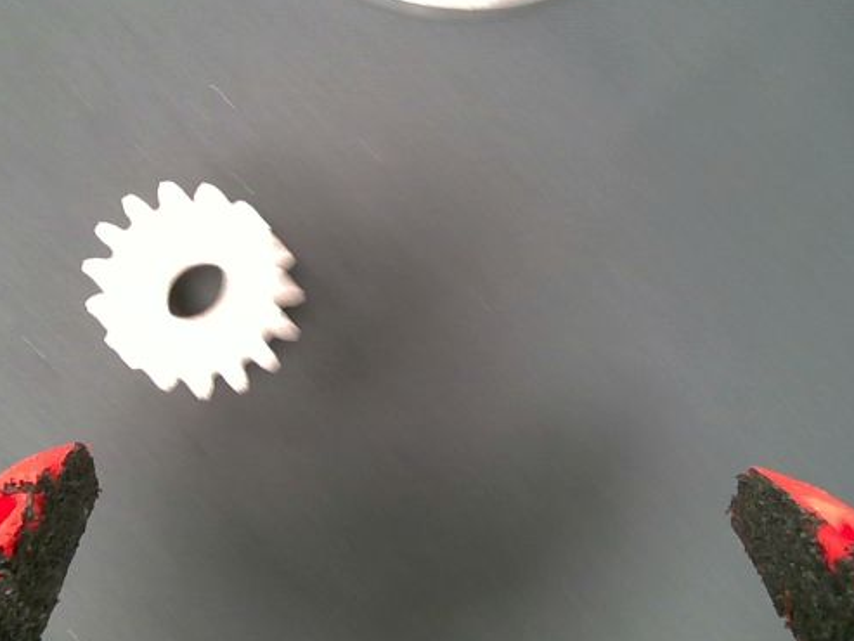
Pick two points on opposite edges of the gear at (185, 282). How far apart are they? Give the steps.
Actual size: about 4.2 cm
Endpoints: (128, 221), (268, 370)
Size in pixels = sqrt((268 - 128)^2 + (370 - 221)^2) = 204 px
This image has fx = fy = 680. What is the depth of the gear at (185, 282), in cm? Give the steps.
Depth = focal length * actual size / size in pixels = 680 * 4.2 / 204 = 14.0 cm
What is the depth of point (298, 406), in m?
0.17
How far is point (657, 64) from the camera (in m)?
0.18
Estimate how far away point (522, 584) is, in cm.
18.2
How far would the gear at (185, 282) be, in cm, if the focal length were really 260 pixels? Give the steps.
Depth = focal length * actual size / size in pixels = 260 * 4.2 / 204 = 5.4 cm
